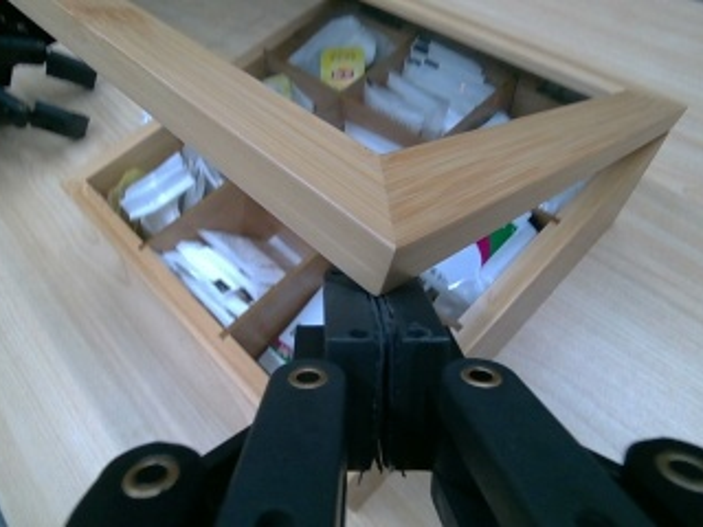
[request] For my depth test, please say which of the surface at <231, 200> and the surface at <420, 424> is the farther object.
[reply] the surface at <231, 200>
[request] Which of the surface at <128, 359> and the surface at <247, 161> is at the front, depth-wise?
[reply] the surface at <247, 161>
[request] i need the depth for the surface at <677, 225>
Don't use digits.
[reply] twelve inches
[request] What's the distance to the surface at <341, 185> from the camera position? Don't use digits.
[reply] four inches
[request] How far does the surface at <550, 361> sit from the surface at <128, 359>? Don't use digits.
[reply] ten inches
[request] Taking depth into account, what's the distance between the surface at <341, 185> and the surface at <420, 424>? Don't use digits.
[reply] two inches
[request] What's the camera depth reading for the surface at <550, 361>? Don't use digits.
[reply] ten inches
